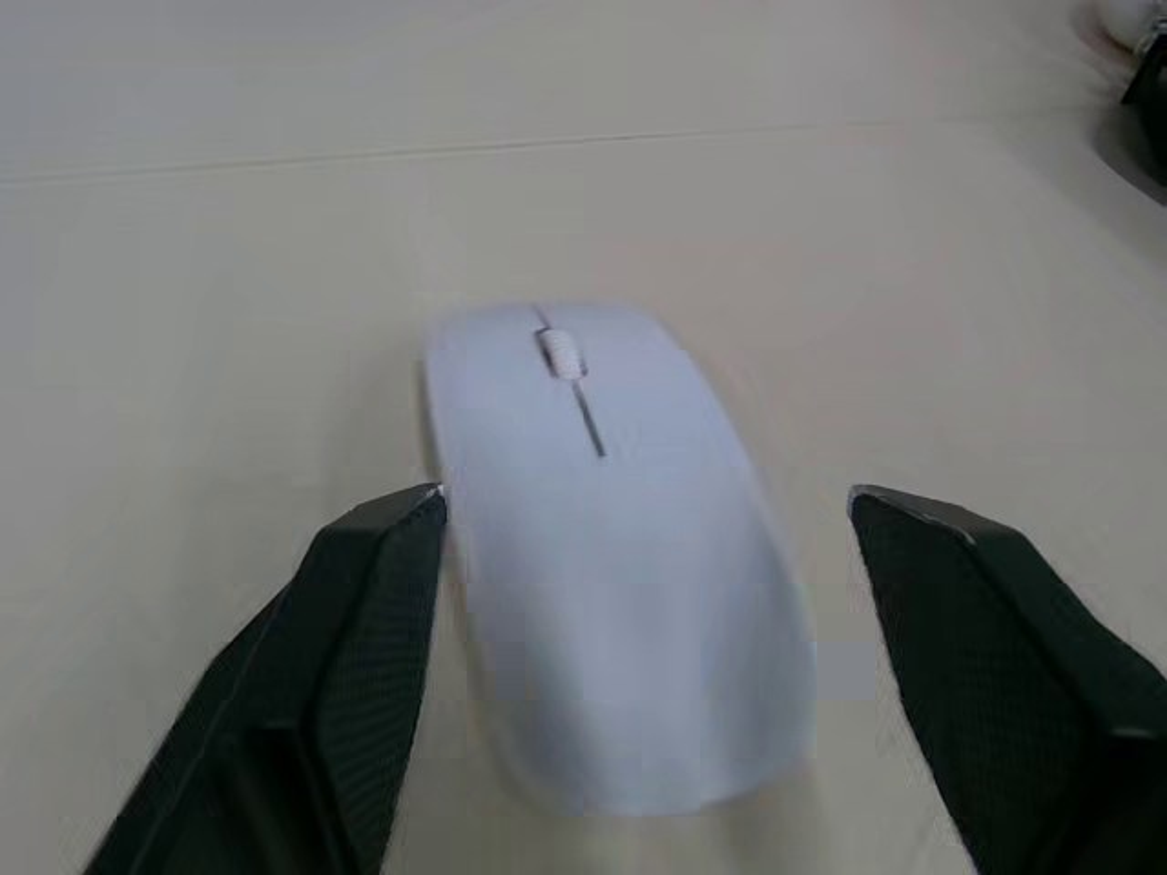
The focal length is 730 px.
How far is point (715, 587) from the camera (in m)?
0.115
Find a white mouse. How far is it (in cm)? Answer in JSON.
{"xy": [633, 600], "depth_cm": 11.3}
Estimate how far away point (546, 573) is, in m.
0.116
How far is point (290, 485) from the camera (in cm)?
13.6
